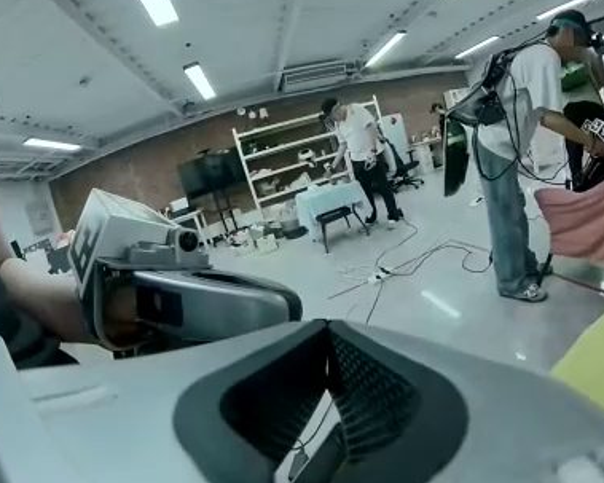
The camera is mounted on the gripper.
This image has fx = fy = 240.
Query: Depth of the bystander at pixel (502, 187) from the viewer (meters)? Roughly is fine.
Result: 0.89m.
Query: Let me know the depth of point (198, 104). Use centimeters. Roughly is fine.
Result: 432cm.
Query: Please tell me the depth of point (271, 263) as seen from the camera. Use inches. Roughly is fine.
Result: 115in.
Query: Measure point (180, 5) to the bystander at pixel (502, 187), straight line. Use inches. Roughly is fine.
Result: 121in.
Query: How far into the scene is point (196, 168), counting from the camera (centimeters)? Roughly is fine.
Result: 456cm.
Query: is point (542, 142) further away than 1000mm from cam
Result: Yes.
